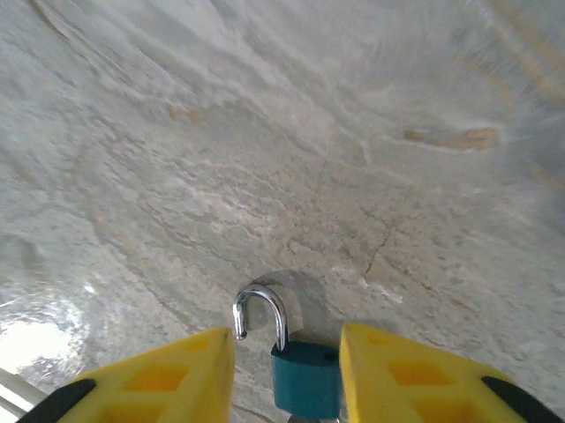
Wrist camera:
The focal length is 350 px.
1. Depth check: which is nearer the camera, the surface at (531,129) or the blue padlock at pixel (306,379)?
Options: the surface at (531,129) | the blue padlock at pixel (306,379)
the surface at (531,129)
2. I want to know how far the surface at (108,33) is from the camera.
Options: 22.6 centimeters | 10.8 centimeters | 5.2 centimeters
10.8 centimeters
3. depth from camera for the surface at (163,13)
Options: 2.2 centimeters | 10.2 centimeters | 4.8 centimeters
10.2 centimeters
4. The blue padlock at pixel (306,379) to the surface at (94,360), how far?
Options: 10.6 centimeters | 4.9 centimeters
10.6 centimeters
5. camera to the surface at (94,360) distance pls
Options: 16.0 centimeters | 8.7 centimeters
16.0 centimeters
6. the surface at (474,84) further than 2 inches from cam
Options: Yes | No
Yes
